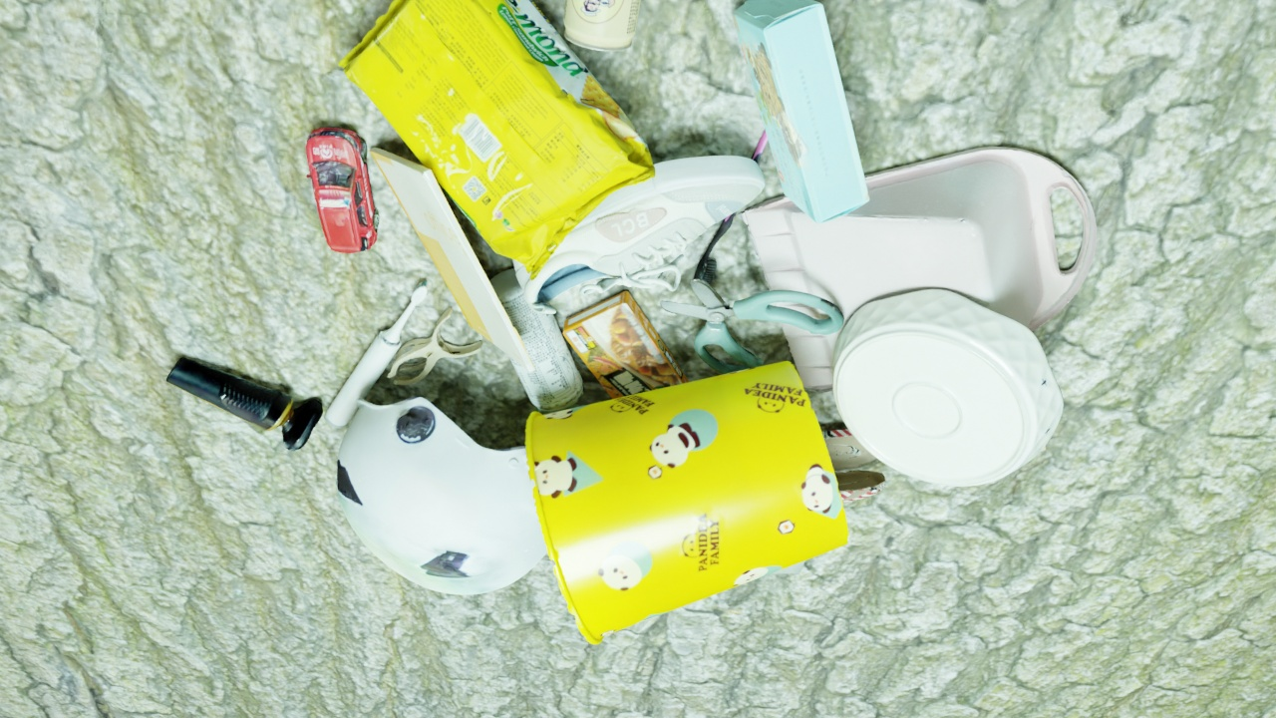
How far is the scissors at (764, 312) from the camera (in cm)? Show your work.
Edges: (661, 305), (841, 327)
Actual size across the line of sight: about 17.2 cm
Size in pixels = sqrt((841 - 661)^2 + (327 - 305)^2) = 181 px
Focal length: about 910 px
Distance from the camera = focal length * actual size / size in pixels = 910 * 17.2 / 181 = 86.5 cm
